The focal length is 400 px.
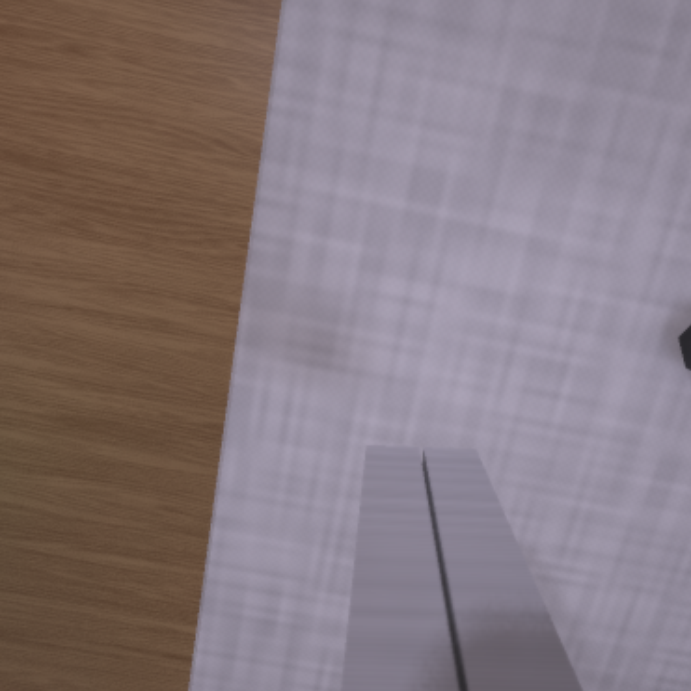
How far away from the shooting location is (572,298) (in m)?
0.12

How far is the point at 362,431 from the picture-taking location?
0.455 ft

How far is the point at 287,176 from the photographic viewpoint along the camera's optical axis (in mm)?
122

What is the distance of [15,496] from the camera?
1.34 meters

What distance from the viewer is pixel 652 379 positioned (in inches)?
4.80

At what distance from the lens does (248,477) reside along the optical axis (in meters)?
0.15

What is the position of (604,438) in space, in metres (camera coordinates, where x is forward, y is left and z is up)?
(0.129, -0.090, -0.032)

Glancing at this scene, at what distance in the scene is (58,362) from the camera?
4.006 feet

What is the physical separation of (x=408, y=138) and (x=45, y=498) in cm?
159.7

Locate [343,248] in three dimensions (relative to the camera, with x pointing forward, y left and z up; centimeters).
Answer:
(12.5, 0.0, 3.1)

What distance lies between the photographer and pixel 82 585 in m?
1.40

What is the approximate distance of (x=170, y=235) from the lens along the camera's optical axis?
1.09m

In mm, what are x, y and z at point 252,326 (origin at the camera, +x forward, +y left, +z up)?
(135, 29, 7)
